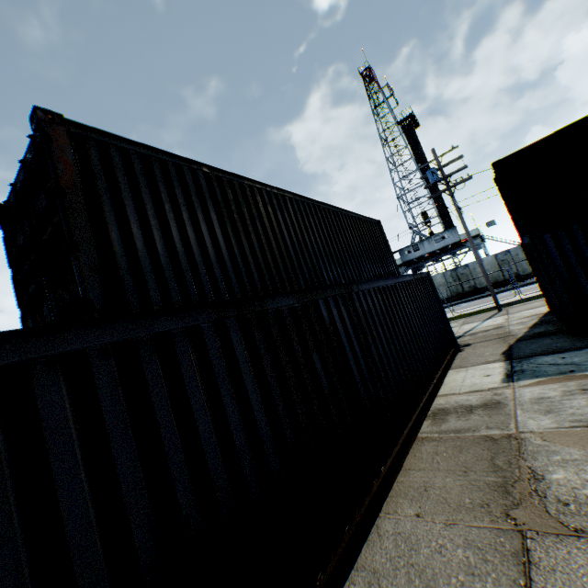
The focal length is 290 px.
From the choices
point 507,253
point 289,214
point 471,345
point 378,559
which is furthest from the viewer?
point 507,253

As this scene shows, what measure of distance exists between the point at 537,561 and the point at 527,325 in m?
10.4

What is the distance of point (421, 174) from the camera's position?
129ft

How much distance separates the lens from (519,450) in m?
4.00

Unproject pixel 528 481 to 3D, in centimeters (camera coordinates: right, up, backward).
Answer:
(272, -218, -340)

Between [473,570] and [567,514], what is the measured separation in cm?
112

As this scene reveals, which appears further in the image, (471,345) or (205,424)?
(471,345)

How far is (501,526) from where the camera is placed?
9.66 ft

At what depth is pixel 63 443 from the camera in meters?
1.70

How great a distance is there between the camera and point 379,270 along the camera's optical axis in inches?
448

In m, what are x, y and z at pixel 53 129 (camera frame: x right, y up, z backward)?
(-2.95, 2.02, -3.61)

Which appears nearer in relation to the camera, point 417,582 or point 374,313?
point 417,582

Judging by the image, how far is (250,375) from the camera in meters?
2.91

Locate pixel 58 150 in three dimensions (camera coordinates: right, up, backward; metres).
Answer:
(-2.86, 1.74, -3.57)

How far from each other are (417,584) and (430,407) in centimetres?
412

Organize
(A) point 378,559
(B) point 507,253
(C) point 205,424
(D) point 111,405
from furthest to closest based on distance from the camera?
(B) point 507,253 → (A) point 378,559 → (C) point 205,424 → (D) point 111,405

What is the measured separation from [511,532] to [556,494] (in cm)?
74

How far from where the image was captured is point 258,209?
6.50m

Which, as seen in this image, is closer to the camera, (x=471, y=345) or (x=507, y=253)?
(x=471, y=345)

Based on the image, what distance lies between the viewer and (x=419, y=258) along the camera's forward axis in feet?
125

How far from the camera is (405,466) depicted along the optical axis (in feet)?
14.8

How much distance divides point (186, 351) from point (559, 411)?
568 centimetres

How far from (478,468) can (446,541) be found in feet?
4.35
